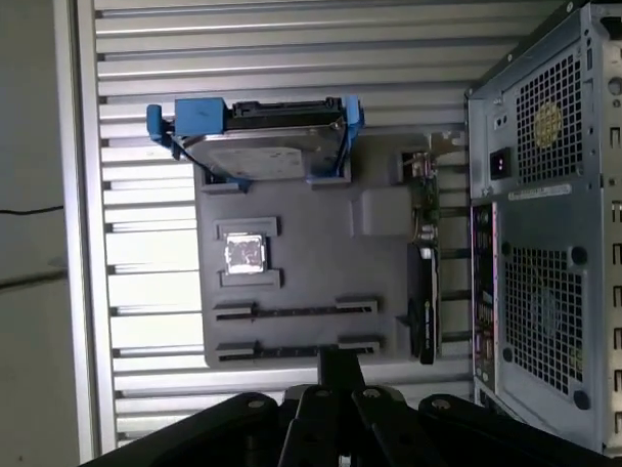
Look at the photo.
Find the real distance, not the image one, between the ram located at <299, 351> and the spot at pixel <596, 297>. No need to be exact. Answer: 0.24m
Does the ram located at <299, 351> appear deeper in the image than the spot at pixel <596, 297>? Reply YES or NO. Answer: YES
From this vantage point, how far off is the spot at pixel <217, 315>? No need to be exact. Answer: 0.35m
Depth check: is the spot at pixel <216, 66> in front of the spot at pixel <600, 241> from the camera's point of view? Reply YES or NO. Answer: NO
